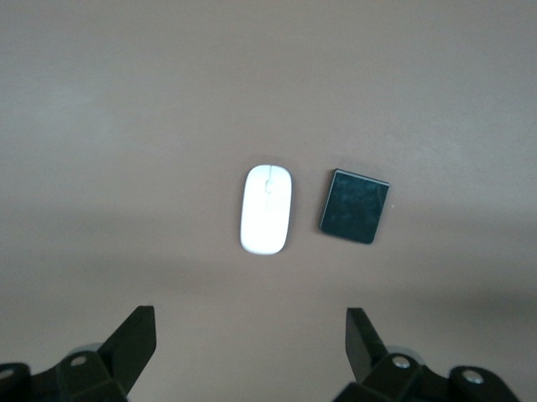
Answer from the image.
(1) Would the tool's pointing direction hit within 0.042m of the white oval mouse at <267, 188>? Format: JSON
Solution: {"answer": false}
